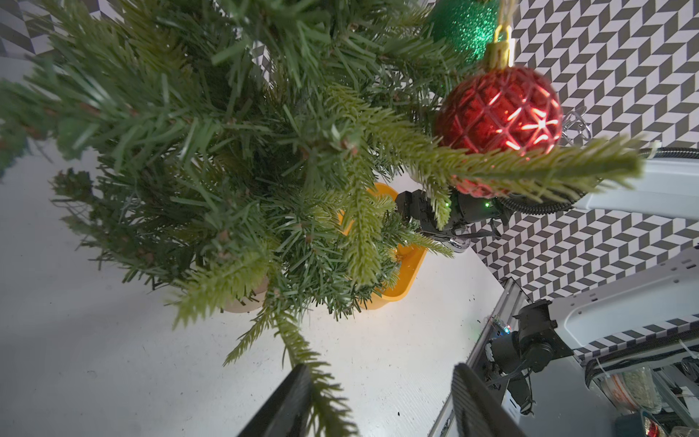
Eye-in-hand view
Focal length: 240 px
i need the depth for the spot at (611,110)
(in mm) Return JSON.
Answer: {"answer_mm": 517}
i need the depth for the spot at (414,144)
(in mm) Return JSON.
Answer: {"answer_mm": 112}
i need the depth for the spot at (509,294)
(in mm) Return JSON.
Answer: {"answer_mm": 671}
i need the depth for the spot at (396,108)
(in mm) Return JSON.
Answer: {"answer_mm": 145}
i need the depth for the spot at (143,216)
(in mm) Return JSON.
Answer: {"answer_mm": 121}
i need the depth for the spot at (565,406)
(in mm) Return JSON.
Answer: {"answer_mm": 536}
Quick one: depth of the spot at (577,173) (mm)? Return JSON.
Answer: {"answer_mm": 73}
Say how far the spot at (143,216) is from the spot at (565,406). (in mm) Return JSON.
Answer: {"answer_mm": 781}
